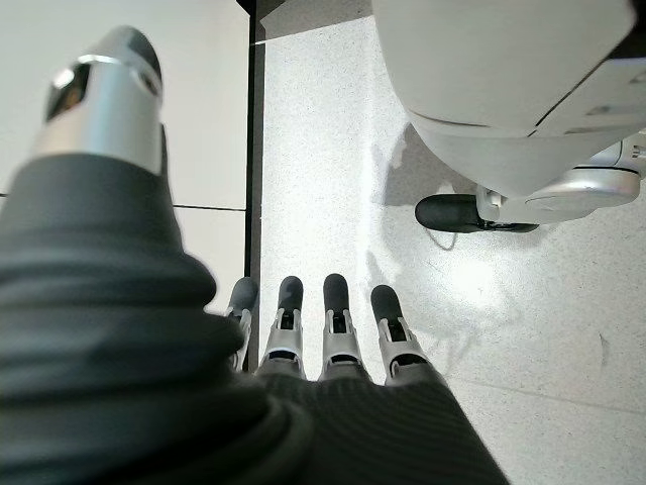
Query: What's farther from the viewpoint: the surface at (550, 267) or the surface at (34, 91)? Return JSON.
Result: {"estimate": "surface at (550, 267)"}
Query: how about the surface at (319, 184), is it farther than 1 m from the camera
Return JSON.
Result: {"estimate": false}
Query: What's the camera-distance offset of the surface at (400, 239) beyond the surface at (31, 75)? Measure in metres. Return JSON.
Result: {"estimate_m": 0.317}
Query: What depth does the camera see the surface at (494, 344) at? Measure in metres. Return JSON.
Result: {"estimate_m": 0.595}
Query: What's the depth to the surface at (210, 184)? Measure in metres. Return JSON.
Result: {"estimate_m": 0.574}
